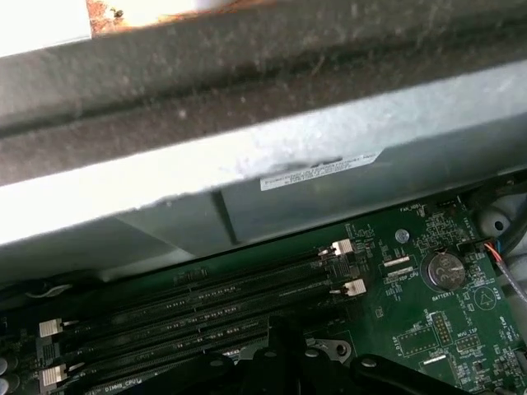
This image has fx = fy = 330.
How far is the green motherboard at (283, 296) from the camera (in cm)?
17.7
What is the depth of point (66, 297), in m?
0.168
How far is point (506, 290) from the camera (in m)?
0.194
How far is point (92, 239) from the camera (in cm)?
10.7
